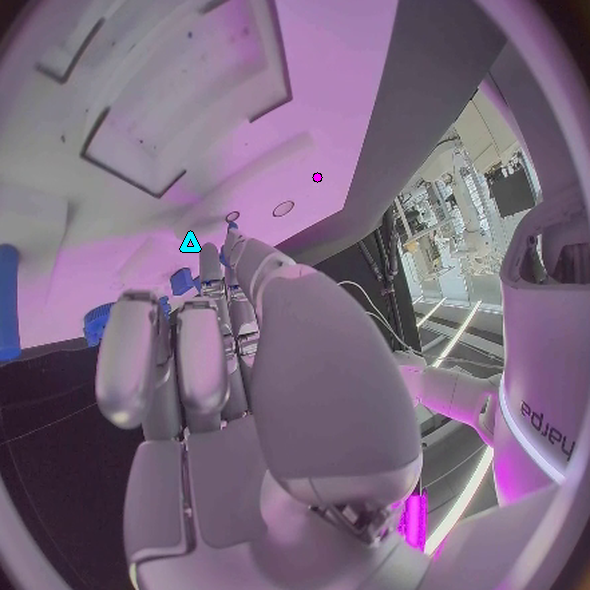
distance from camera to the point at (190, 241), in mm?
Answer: 135
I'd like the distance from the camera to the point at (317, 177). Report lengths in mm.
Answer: 153
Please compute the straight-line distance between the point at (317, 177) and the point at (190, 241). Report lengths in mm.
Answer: 120
